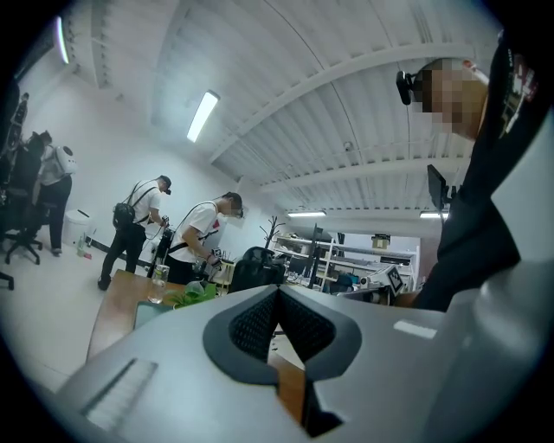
What's the camera depth reading for point x=348, y=164?

6.5 feet

If I drew a straight line from point x=348, y=164 to point x=332, y=243, how long would it be?

6.2 feet

Distance of point x=231, y=180 relative to point x=361, y=266?

12.5 feet

Work out how far point x=298, y=130 is from the camera's viewpoint.

5.5 feet

Which is at a greater distance from the camera, point x=376, y=205 or point x=261, y=204?

point x=261, y=204

